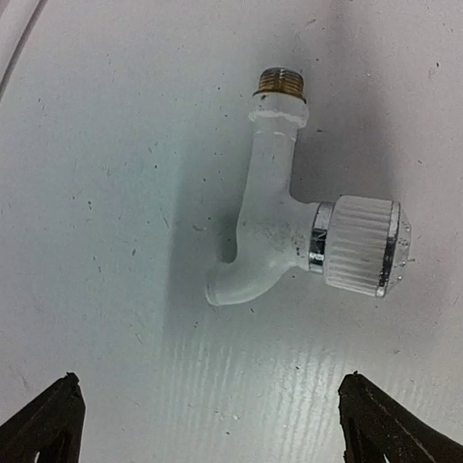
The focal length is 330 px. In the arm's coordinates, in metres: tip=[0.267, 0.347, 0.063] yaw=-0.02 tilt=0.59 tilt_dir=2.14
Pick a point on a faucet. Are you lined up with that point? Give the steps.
Faucet: pixel (291, 226)
Spot straight below the gripper: (262, 336)
Offset right in the picture ≈ 0.016 m
Offset up in the picture ≈ 0.054 m
Picture right, in the arm's axes = (cos(yaw), sin(yaw)) = (cos(-0.02), sin(-0.02)) = (1.000, -0.020)
Picture up, in the arm's axes = (-sin(yaw), cos(yaw)) = (0.020, 1.000)
Move = offset right × picture right + offset up × picture up = 0.016 × (1.000, -0.020) + 0.054 × (0.020, 1.000) = (0.017, 0.054) m
Target = tip + move = (0.267, 0.347) + (0.017, 0.054) = (0.284, 0.401) m
Length of the move = √(0.017² + 0.054²) = 0.057 m
Lined up (within 0.02 m)? 0.057 ≥ 0.02, so no
